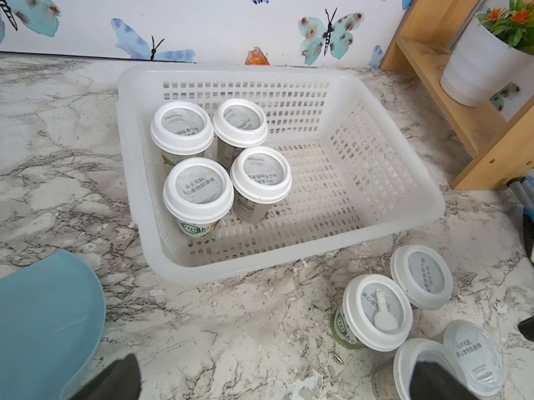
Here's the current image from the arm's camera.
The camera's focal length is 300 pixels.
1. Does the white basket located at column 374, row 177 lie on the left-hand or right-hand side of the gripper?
right
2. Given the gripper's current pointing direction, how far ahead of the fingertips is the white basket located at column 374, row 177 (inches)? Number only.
13.1
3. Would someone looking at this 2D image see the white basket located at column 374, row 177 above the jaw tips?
yes
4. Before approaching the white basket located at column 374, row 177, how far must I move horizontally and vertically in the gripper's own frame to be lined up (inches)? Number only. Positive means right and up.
(5.6, -2.6)
